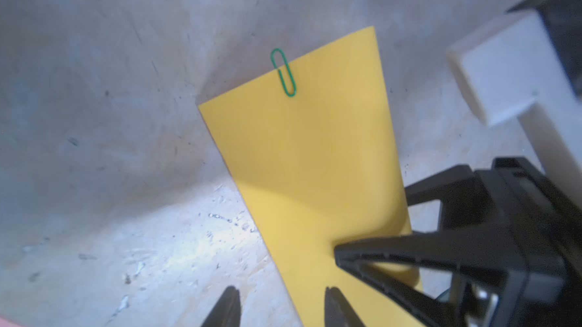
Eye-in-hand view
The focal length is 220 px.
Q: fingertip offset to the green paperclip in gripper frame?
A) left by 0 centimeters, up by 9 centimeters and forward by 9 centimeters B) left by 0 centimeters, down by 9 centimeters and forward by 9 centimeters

A

